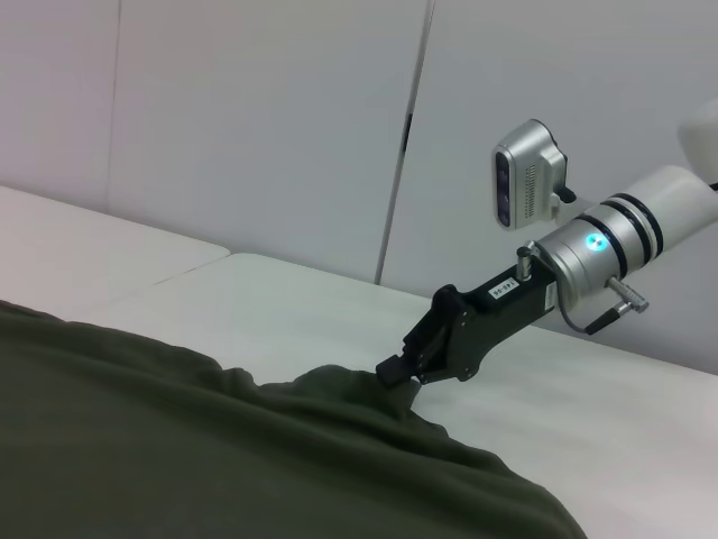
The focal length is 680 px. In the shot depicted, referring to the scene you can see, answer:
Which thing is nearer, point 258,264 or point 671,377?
point 671,377

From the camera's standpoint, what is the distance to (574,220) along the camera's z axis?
49.7cm

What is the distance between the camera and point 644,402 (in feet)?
2.027

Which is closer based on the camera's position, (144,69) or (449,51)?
(449,51)

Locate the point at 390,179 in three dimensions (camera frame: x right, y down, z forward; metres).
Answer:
(0.046, -0.110, 0.789)

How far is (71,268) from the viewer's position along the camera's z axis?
69.5cm

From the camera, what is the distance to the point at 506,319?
479mm

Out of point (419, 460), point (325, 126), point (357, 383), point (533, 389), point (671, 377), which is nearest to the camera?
point (419, 460)

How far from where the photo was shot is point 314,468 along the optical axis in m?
0.412

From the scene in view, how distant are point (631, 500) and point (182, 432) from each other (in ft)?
0.964

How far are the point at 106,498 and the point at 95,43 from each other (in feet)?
2.226

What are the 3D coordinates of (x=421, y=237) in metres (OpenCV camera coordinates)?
(0.082, -0.043, 0.797)

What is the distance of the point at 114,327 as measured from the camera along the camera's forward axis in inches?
22.76

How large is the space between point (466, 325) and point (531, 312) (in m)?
0.052

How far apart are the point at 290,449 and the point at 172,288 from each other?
31.9cm

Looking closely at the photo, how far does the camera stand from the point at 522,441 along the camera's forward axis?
1.655 ft

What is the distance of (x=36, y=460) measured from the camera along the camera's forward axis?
1.237ft

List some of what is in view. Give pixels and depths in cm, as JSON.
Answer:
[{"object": "dark vertical joint", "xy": [404, 140], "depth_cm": 77.0}]
